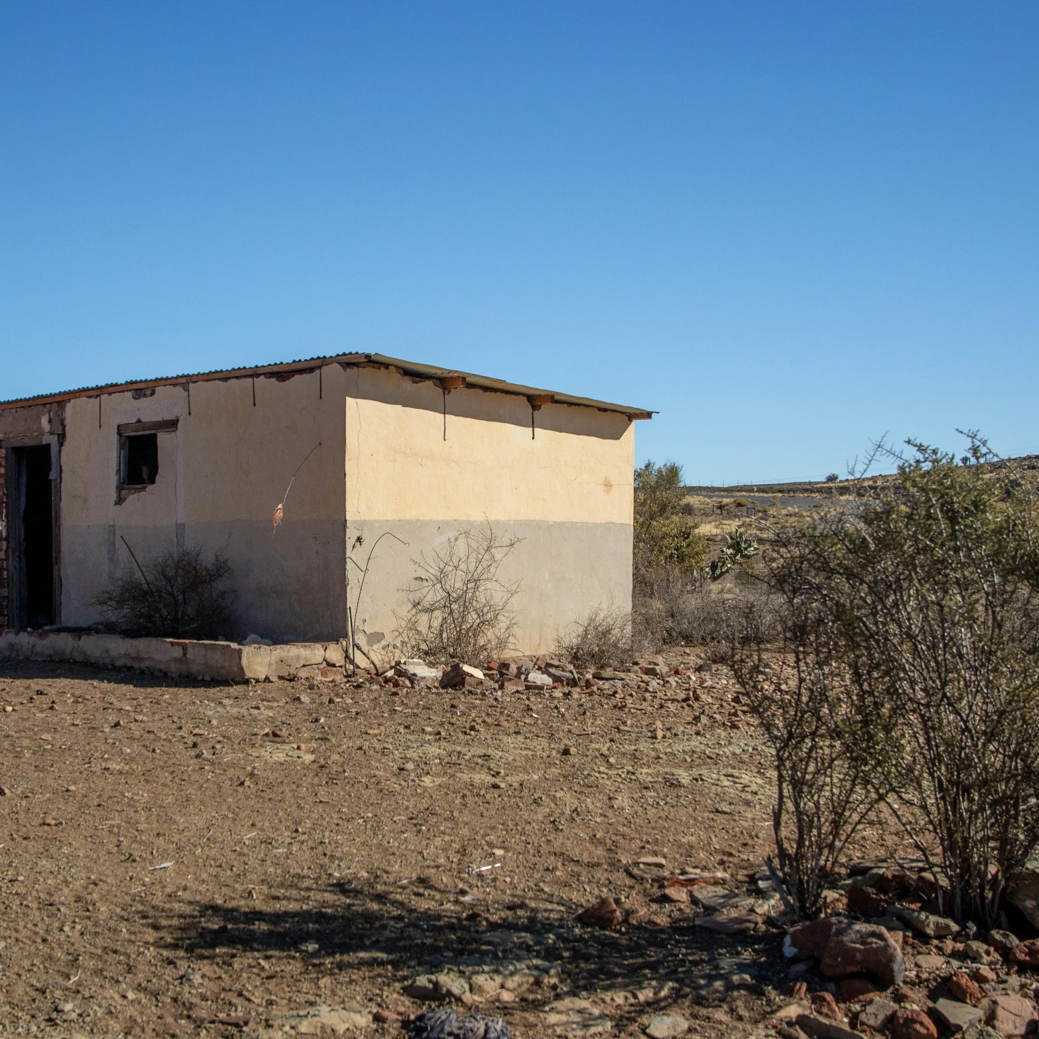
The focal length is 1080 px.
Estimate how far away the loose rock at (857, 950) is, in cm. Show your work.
Edge pixels: (820, 959), (904, 959)
Physical size ≈ 27.5 cm
Size in pixels = 904 - 820 = 84 px
Depth = focal length * physical size / size in pixels = 1080 * 27.5 / 84 = 353.6 cm
